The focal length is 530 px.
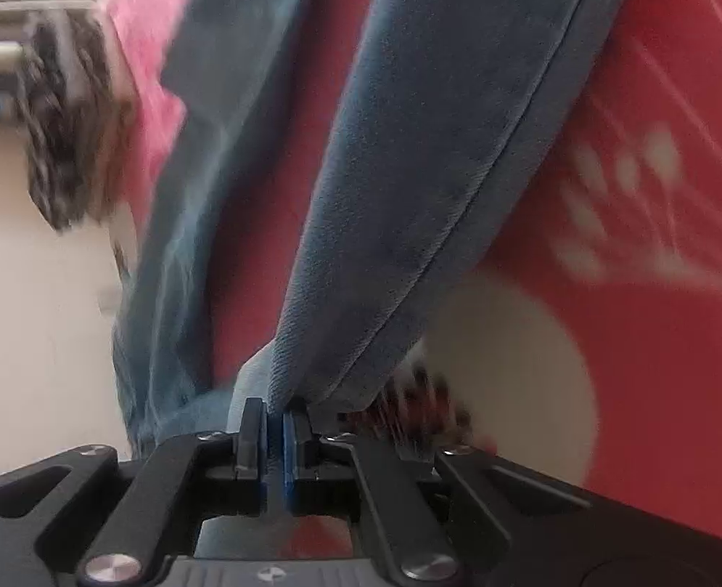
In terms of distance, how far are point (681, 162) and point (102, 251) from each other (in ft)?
5.187

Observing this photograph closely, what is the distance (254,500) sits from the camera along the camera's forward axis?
0.302ft

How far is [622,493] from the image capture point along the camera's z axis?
6.96 inches

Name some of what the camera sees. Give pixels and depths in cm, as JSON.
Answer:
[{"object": "bed", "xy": [712, 111], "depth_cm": 14.1}]

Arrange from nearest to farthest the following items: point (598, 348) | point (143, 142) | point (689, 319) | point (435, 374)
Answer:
point (689, 319) < point (598, 348) < point (435, 374) < point (143, 142)

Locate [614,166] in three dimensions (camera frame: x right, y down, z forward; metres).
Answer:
(0.090, -0.043, 0.172)

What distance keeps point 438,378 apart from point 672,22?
0.180m

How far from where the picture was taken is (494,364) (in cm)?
22.4

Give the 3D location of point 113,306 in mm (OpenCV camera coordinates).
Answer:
(-689, 38, 1413)

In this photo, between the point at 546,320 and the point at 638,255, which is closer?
the point at 638,255

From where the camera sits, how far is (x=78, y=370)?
1267 millimetres

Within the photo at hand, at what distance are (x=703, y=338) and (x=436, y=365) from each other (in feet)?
0.415

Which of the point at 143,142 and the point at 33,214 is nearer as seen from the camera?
the point at 143,142

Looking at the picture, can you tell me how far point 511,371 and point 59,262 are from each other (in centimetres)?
148.3

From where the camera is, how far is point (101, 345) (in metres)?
1.338

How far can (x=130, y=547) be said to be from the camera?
0.192ft

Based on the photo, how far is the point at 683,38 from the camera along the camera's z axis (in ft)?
0.471

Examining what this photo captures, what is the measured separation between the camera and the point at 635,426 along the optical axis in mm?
174
